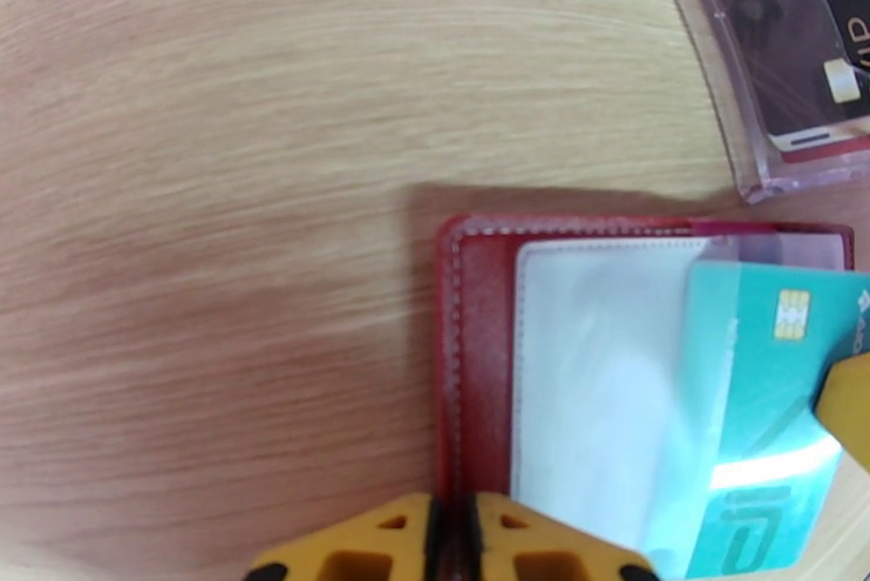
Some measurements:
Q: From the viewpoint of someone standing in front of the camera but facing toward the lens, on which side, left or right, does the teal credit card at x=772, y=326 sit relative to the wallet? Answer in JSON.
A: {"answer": "left"}
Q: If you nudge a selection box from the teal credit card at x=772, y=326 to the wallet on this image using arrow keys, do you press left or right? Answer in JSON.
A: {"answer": "left"}
